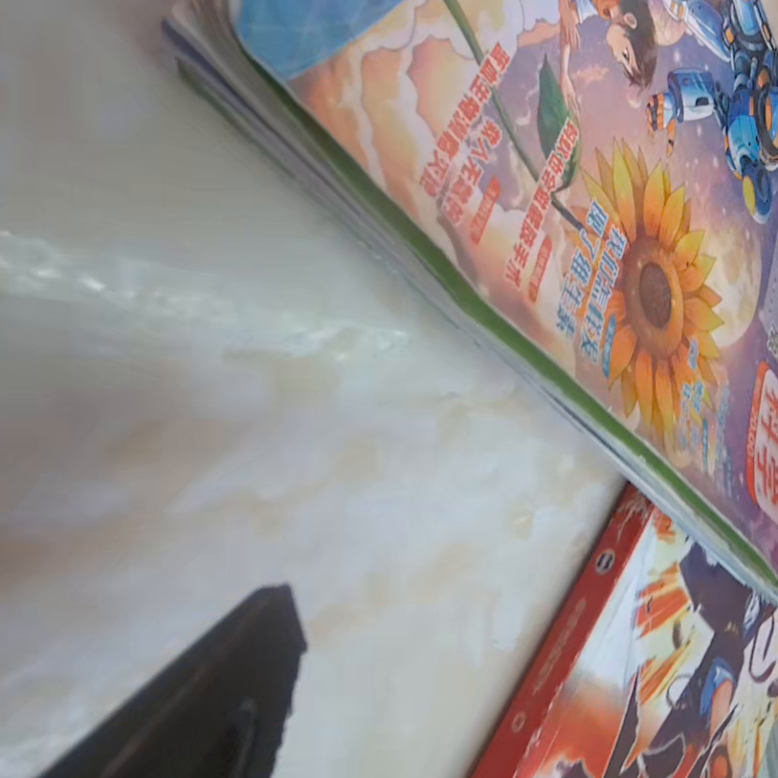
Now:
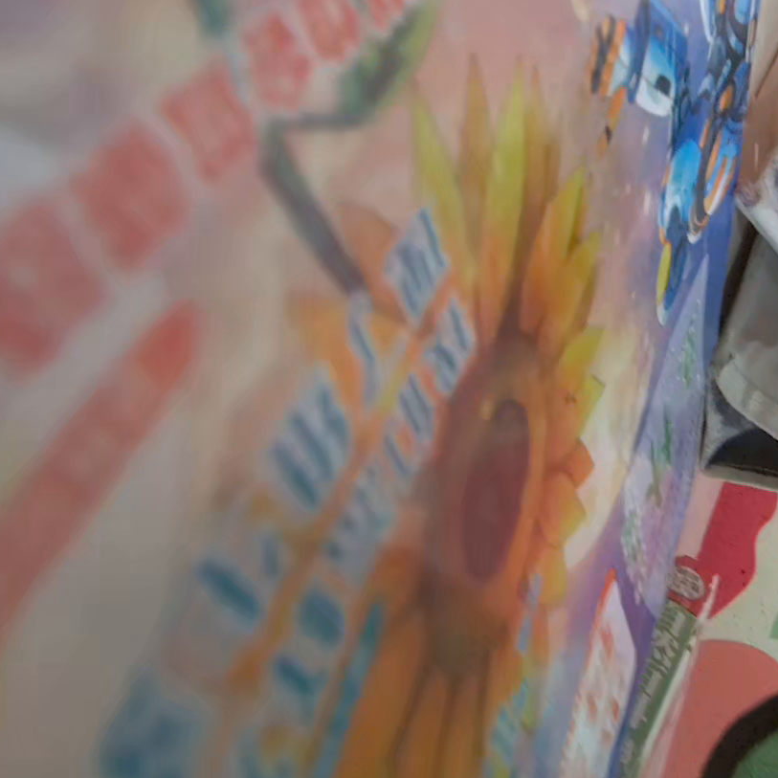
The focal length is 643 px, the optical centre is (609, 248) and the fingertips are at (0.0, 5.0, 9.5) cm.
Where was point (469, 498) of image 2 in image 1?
[641, 295]
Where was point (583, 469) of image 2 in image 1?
[713, 299]
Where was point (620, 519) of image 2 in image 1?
[762, 334]
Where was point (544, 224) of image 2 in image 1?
[646, 192]
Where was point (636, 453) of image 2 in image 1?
[765, 299]
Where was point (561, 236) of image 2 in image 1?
[658, 195]
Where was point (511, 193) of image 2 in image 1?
[626, 185]
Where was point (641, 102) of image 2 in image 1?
[688, 118]
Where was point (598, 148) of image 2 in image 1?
[667, 151]
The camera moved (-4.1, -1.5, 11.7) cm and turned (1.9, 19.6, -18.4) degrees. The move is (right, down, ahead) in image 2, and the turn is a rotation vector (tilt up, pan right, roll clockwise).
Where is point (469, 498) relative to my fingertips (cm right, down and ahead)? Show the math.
Match in image 1: (641, 295)
Lens distortion: small
Without the rotation = (641, 295) rotated by (-1.9, -19.6, 18.4) degrees = (398, 291)
Parallax in y = 291 - 498 = -207 px
Pixels from centre = 291 - 248 = 43 px
Depth = (focal length * move down - pixels from centre * move ahead) / parallax = (643 * (-1.5) - 43 * 11.7) / (-207) = (-964.5 - 503.1) / (-207) = -1467.6 / (-207) = 7.1 cm
Right of the camera ~ -1.5 cm
Down from the camera ~ 2.6 cm
From the fingertips = (right, down, depth) - fingertips = (-1.5, 2.6, 7.1) - (0.0, 5.0, 9.5) = (-1.5, -2.4, -2.4) cm
Is that point where the fingertips would close? no
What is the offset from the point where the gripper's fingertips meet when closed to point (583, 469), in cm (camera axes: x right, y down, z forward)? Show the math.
Match in image 1: (713, 299)
Lens distortion: small
Without the rotation = (713, 299) rotated by (-1.9, -19.6, 18.4) degrees = (469, 316)
Parallax in y = 316 - 469 = -153 px
Pixels from centre = 316 - 248 = 68 px
Depth = (focal length * move down - pixels from centre * move ahead) / parallax = (643 * (-1.5) - 68 * 11.7) / (-153) = (-964.5 - 795.6) / (-153) = -1760.1 / (-153) = 11.5 cm
Right of the camera ~ -0.5 cm
Down from the camera ~ 3.7 cm
From the fingertips = (right, down, depth) - fingertips = (-0.5, 3.7, 11.5) - (0.0, 5.0, 9.5) = (-0.5, -1.3, 2.0) cm
Is that point where the fingertips would close? no
